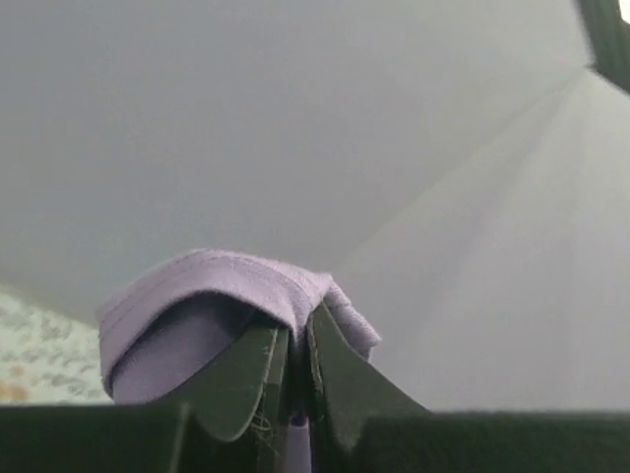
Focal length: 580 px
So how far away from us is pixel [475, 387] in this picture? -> 93.3 centimetres.
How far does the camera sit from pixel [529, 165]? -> Maybe 106.1 centimetres.
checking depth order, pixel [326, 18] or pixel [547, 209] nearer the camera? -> That's pixel [326, 18].
